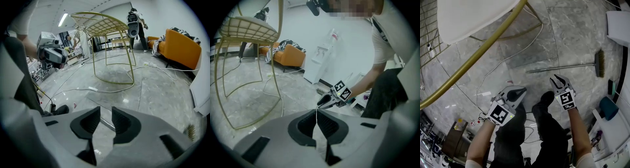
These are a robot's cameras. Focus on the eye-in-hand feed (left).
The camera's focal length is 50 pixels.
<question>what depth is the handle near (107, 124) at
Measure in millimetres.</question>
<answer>225 millimetres.</answer>
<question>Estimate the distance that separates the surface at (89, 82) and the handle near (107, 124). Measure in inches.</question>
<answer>Looks like 17.0 inches.</answer>
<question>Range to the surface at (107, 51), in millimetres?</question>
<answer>Roughly 2209 millimetres.</answer>
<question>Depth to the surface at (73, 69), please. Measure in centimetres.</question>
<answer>Approximately 109.3 centimetres.</answer>
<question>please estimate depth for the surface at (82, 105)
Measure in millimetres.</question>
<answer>The surface at (82, 105) sits about 348 millimetres away.</answer>
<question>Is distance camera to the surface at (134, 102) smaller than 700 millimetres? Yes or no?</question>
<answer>yes</answer>
